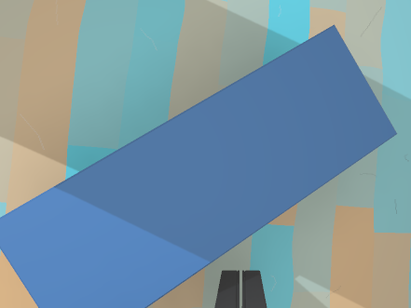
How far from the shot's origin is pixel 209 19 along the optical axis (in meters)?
0.16

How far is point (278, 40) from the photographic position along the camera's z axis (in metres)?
0.17

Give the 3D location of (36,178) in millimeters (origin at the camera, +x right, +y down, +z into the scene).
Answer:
(-62, 9, 152)

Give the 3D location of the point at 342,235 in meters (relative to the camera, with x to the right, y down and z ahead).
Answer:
(0.059, 0.035, 0.170)

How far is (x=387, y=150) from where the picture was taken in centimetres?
17.4

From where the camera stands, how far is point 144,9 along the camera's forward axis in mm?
160

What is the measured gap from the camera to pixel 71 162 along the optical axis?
0.506ft

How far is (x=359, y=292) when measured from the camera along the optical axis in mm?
170

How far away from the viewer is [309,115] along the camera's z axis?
12.8cm

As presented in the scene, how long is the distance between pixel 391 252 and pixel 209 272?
0.08 m

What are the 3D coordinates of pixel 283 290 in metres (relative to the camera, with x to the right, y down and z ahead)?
(0.033, 0.056, 0.165)

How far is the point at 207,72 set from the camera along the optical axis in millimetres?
163

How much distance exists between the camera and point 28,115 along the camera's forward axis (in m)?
0.15
